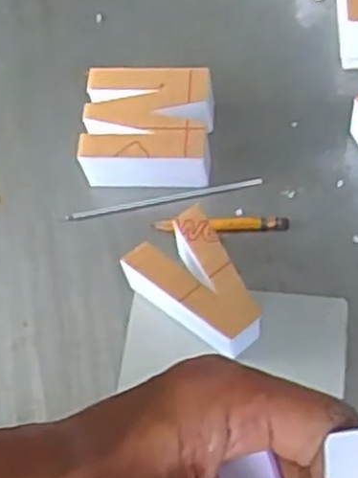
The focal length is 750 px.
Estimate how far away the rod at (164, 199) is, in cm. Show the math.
Endpoints: (65, 219), (263, 181)
True size ≈ 13.9 cm
Size in pixels = √((263 − 65)² + (219 − 181)²) = 202 px
Depth = focal length × true size / size in pixels = 750 × 13.9 / 202 = 51.6 cm
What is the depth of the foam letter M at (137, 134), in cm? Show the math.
Endpoints: (82, 123), (214, 123)
True size ≈ 9.1 cm
Size in pixels = 214 − 82 = 132 px
Depth = focal length × true size / size in pixels = 750 × 9.1 / 132 = 51.7 cm
